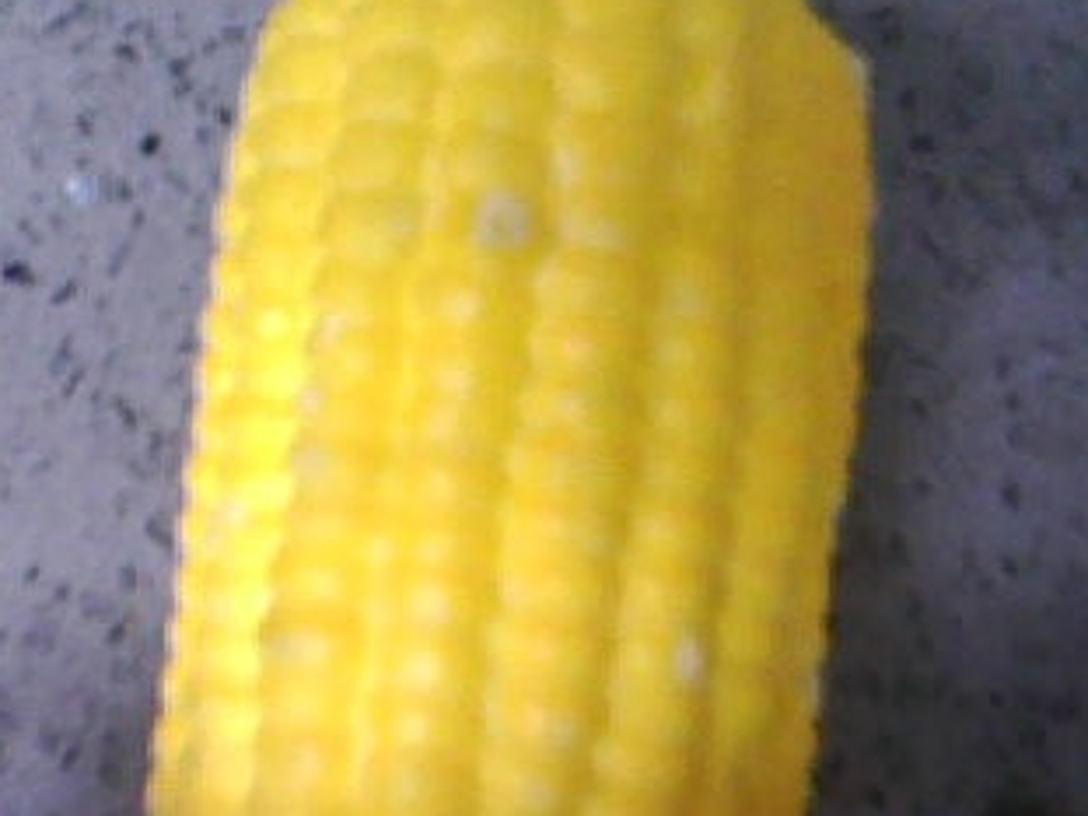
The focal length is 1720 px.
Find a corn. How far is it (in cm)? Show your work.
Position in the image: (523, 436)
Edge pixels: (171, 630), (815, 701)
Span in pixels = √((815 − 171)² + (701 − 630)²) = 648 px
True span ≈ 4.7 cm
Distance = focal length × true span ÷ span in pixels = 1720 × 4.7 ÷ 648 = 12.5 cm
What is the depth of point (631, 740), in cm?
11.7
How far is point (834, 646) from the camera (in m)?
0.161
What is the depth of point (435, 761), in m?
0.115
